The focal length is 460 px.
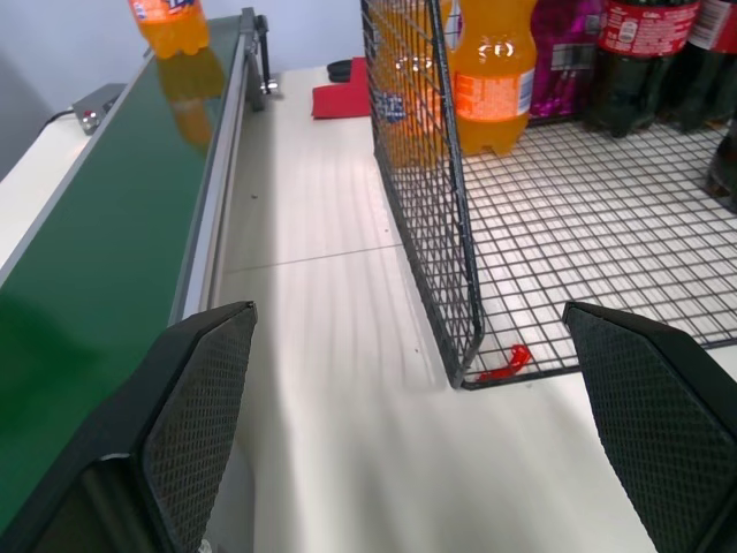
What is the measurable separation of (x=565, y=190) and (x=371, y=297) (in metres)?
0.18

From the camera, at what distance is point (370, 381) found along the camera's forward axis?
231 mm

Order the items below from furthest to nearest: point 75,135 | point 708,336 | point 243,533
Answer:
point 75,135 > point 708,336 > point 243,533

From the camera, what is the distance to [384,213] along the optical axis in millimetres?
342

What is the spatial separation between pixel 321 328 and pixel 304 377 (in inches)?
1.35

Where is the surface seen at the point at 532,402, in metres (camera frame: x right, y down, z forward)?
(0.078, 0.059, 0.216)

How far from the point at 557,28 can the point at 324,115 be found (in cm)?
22.6

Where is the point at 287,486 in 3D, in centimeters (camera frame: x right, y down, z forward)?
(-3.5, 9.0, 19.4)

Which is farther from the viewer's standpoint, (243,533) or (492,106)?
(492,106)

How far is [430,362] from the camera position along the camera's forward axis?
0.778 feet

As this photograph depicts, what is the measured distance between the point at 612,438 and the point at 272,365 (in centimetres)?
18.7

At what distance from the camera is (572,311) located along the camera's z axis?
101 millimetres

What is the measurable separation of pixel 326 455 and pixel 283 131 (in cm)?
34.5

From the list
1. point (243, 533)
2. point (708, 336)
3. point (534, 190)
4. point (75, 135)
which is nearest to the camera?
point (243, 533)

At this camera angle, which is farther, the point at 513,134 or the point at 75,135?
the point at 75,135

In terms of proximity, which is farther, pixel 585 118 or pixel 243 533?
pixel 585 118

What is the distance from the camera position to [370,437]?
8.22 inches

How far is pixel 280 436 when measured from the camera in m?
0.21

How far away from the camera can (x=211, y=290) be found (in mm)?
193

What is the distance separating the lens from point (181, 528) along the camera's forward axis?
6.3 cm

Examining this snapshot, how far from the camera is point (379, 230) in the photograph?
0.33m

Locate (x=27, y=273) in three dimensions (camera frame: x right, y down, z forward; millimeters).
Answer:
(-155, -2, 204)

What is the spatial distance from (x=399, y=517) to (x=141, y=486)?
15.0 centimetres
